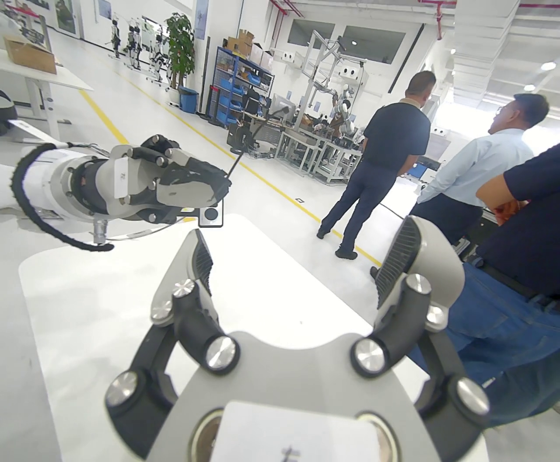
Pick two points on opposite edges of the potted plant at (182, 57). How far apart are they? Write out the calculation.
Physical size: about 50.3 cm
Opposite edges: (169, 58), (193, 57)
Size in the image = sqrt((193 - 169)^2 + (58 - 57)^2) = 24 px
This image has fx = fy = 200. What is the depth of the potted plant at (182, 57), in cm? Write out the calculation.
Depth = focal length * physical size / size in the image = 200 * 50.3 / 24 = 419.2 cm
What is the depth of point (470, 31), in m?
3.42
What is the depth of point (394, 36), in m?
4.74
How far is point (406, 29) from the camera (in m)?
4.57
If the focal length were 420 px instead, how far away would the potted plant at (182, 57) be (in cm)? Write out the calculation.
Depth = focal length * physical size / size in the image = 420 * 50.3 / 24 = 880.2 cm
